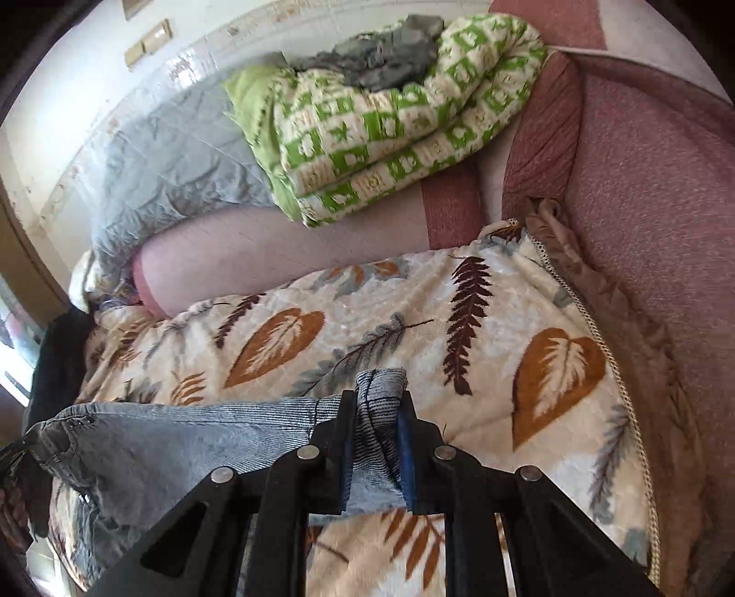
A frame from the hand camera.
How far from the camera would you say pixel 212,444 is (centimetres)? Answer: 17.9 centimetres
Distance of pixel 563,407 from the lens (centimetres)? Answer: 24.4 centimetres
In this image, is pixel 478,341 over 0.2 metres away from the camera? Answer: yes
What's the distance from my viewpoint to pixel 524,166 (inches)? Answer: 13.8 inches
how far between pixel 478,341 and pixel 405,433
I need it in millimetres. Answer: 263 millimetres
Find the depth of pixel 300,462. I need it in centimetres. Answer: 7.3 centimetres
